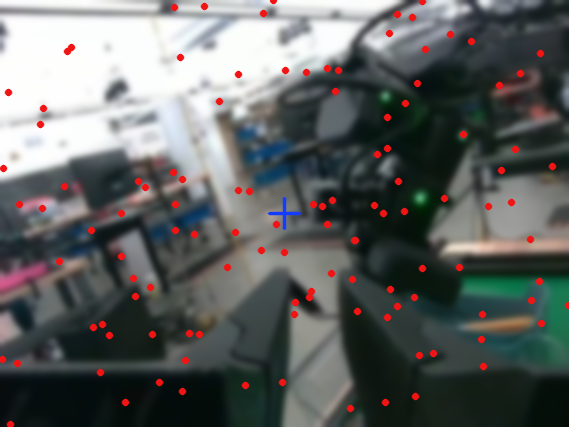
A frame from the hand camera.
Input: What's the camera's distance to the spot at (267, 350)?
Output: Around 0.2 feet.
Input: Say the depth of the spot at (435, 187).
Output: Around 1.0 feet.
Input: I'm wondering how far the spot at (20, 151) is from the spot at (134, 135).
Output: Around 4.6 feet.
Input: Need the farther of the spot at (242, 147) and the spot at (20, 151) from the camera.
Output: The spot at (242, 147).
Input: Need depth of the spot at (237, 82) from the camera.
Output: Around 18.4 feet.
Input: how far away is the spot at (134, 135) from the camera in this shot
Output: Around 17.7 feet.
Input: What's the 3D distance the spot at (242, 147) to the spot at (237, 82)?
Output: Around 3.1 feet.
